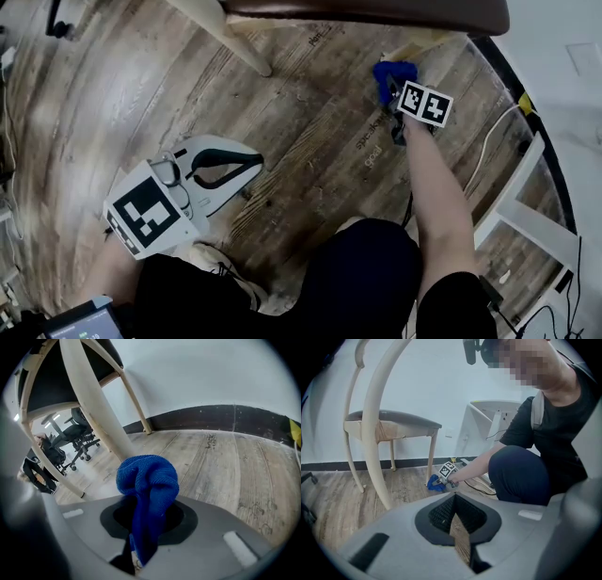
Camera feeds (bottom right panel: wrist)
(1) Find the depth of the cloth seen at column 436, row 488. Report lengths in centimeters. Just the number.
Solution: 46.9
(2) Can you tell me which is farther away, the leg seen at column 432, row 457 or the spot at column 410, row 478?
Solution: spot at column 410, row 478
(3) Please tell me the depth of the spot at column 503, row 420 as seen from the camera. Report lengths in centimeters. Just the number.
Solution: 55.2
